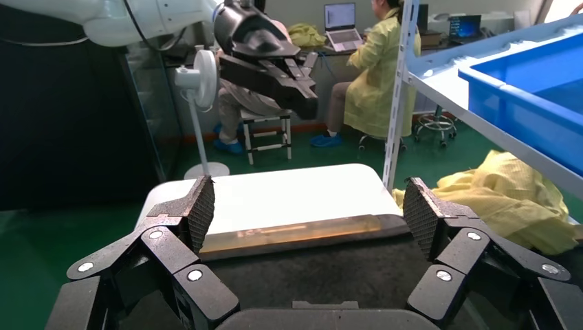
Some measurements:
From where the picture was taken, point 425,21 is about 2.7 m away.
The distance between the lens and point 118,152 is 1.8 m.
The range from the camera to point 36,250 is 1.7 m.
